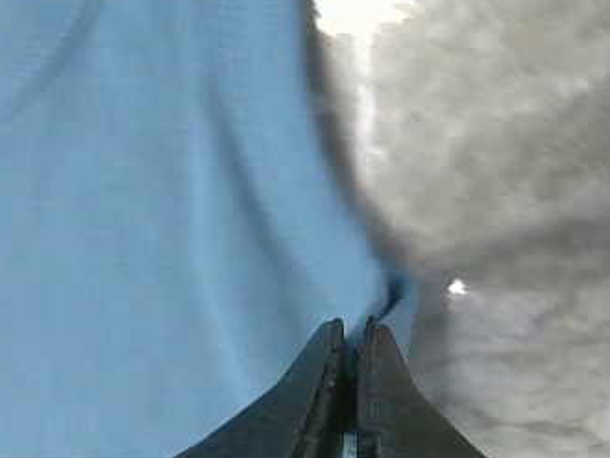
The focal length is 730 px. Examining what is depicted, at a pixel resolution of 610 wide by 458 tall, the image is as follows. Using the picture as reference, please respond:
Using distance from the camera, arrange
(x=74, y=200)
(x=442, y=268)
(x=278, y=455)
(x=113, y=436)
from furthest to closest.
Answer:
(x=113, y=436)
(x=74, y=200)
(x=442, y=268)
(x=278, y=455)

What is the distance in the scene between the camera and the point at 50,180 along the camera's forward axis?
20.4 cm

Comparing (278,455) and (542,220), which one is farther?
(542,220)

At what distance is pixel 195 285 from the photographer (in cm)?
19.8

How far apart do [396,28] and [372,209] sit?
43 mm

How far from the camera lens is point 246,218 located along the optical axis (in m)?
0.18

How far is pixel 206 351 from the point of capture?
204 millimetres

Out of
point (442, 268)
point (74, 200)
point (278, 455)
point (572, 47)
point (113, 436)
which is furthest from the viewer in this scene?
point (113, 436)

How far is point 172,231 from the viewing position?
19.5 cm

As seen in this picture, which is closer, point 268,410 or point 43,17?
point 268,410

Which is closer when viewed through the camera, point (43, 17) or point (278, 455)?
point (278, 455)

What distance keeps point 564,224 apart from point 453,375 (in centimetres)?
4.9

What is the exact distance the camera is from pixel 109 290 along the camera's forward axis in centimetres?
21.0

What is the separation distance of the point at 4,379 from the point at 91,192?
76 mm

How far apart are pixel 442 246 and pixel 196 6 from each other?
80 mm

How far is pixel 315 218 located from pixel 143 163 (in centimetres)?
4.8

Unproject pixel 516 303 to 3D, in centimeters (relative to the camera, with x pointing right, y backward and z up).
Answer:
(5.1, -17.1, -1.8)

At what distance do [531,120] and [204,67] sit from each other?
0.08m

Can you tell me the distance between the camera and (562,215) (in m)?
0.16

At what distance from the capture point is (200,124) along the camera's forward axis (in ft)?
0.59

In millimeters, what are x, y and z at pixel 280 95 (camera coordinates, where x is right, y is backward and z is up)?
(-6, -172, 31)

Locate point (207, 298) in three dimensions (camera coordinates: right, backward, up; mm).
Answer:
(-25, -196, -19)

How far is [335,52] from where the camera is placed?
0.548ft
